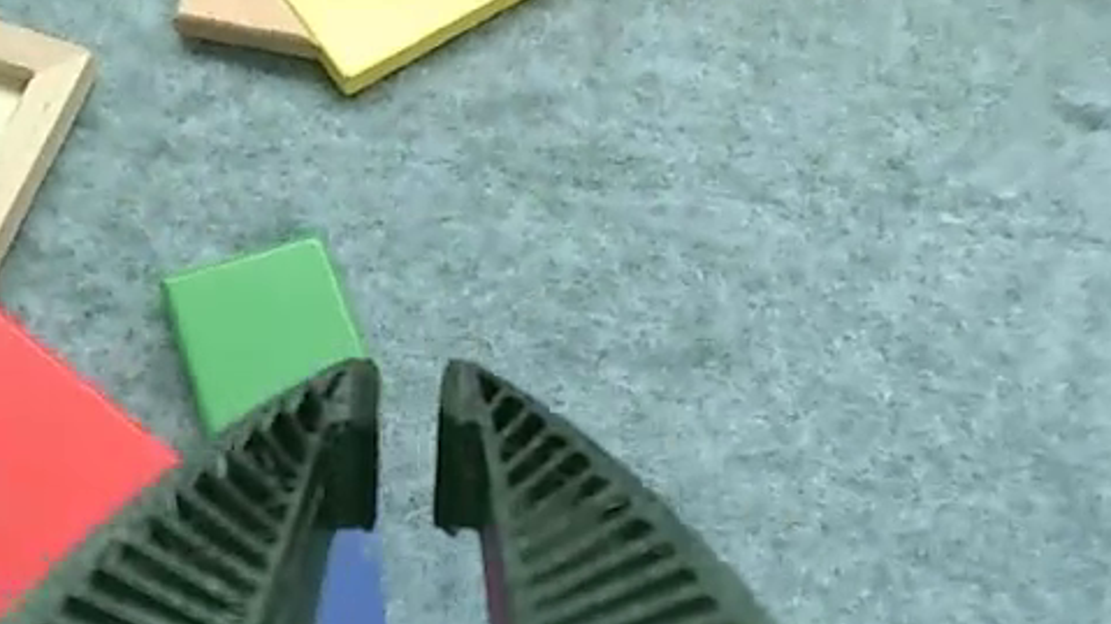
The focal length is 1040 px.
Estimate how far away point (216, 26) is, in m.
0.243
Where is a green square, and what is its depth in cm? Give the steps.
Pixel: (263, 318)
Opposite edges: (183, 357), (344, 305)
Size in pixels = √((344 - 183)² + (357 - 305)²) = 169 px
Actual size ≈ 3.4 cm
Distance from the camera = focal length × actual size / size in pixels = 1040 × 3.4 / 169 = 20.9 cm
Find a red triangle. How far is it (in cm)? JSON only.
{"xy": [61, 455], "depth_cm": 19.9}
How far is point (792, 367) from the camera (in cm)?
23.4
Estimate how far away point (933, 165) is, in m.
0.260
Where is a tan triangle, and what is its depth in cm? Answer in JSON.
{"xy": [230, 5], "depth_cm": 24.3}
